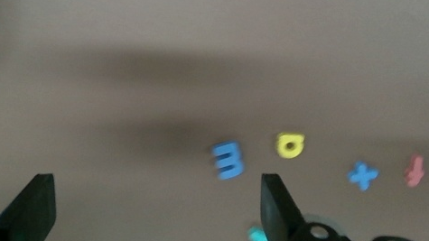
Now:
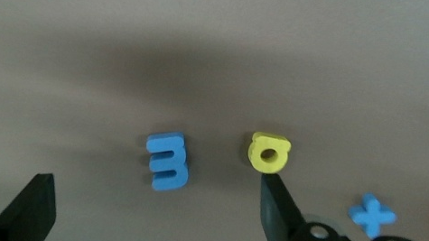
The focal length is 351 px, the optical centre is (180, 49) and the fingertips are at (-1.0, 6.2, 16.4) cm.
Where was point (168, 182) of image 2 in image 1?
[229, 173]
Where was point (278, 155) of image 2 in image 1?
[296, 145]
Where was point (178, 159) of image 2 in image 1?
[235, 157]
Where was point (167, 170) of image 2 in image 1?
[228, 165]
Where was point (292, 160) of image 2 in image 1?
[306, 146]
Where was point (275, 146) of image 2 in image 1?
[294, 140]
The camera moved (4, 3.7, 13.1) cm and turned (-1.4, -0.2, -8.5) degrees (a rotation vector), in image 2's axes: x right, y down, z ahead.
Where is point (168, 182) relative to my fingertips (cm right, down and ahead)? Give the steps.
In image 1: (229, 173)
Lens distortion: small
With the camera's turn undone = (229, 173) rotated by (1.4, 0.2, 8.5) degrees = (212, 169)
Disparity in x = 212 - 168 = 44 px
Pixels from centre = 212 - 180 = 32 px
Depth = (focal length × move right - pixels from centre × move ahead) / disparity = (351 × 4 - 32 × 13.1) / 44 = (1404 - 419.2) / 44 = 984.8 / 44 = 22.4 cm
Right of the camera = (x - centre x) × depth / focal length = (168 - 180) × 22.4 / 351 = -0.8 cm
Down from the camera = (y - centre y) × depth / focal length = (182 - 49) × 22.4 / 351 = 8.5 cm
From the fingertips = (right, down, depth) - fingertips = (-0.8, 8.5, 22.4) - (-1.0, 6.2, 16.4) = (0.2, 2.3, 6.0) cm
Between the fingers? no
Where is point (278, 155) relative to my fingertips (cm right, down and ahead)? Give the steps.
In image 1: (296, 145)
Lens distortion: small
With the camera's turn undone = (296, 145) rotated by (1.4, 0.2, 8.5) degrees = (282, 152)
Disparity in x = 282 - 278 = 4 px, too small to triangulate
Depth by eye ≈ 22.7 cm
Right of the camera = (x - centre x) × depth / focal length = (278 - 180) × 22.7 / 351 = 6.3 cm
Down from the camera = (y - centre y) × depth / focal length = (155 - 49) × 22.7 / 351 = 6.9 cm
From the fingertips = (right, down, depth) - fingertips = (6.3, 6.9, 22.7) - (-1.0, 6.2, 16.4) = (7.3, 0.7, 6.3) cm
Between the fingers? no
